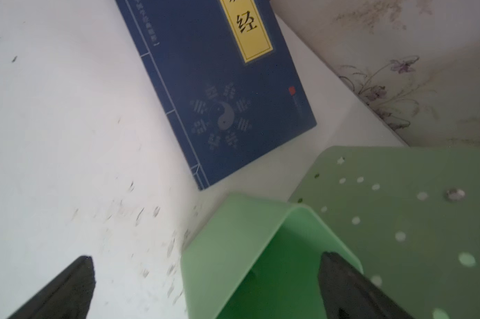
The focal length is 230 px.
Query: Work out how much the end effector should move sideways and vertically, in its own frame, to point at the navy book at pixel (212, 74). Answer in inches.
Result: 0.1 inches to the right and 1.6 inches up.
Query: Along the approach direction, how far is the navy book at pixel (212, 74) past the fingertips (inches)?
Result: 5.9 inches.
